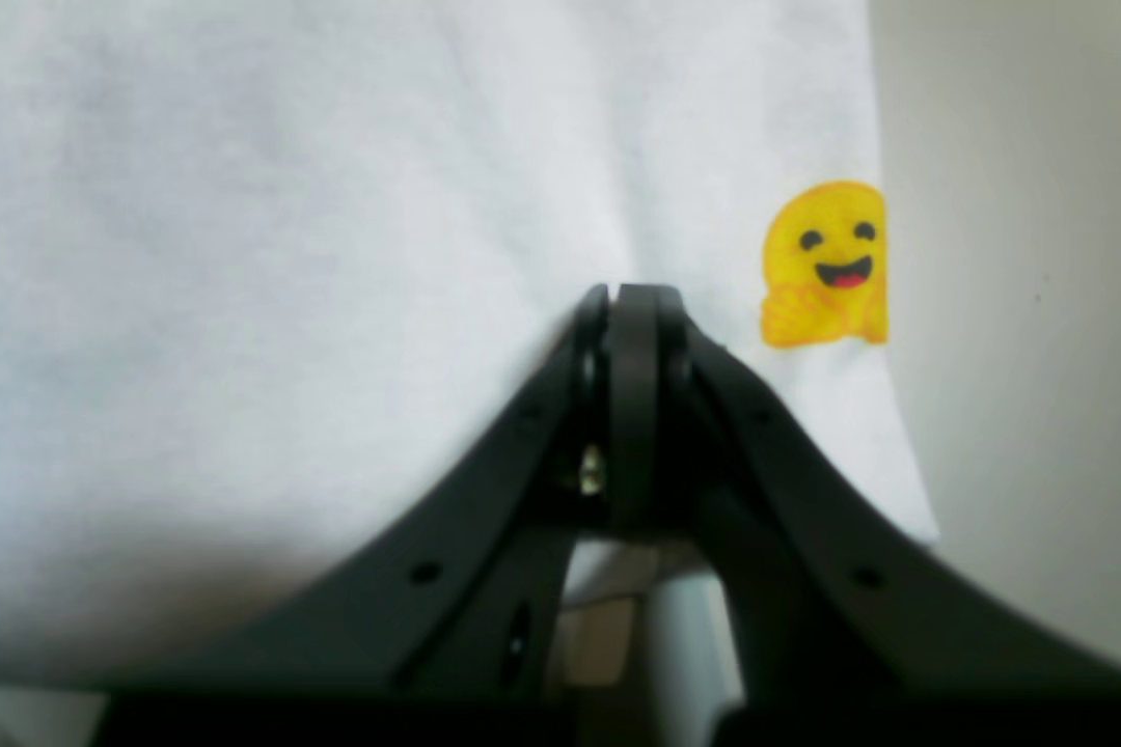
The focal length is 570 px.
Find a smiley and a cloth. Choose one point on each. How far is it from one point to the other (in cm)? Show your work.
Smiley: pixel (827, 264), depth ≈ 13.5 cm
Cloth: pixel (292, 209), depth ≈ 11.4 cm
Gap across the image ≈ 11.5 cm
Depth gap = 13.5 - 11.4 = 2.1 cm
Straight-line distance = √(gap across the image² + depth gap²) = √(11.5² + 2.1²) = 11.7 cm
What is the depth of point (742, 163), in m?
0.13
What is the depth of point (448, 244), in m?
0.12
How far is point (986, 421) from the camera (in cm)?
14.0
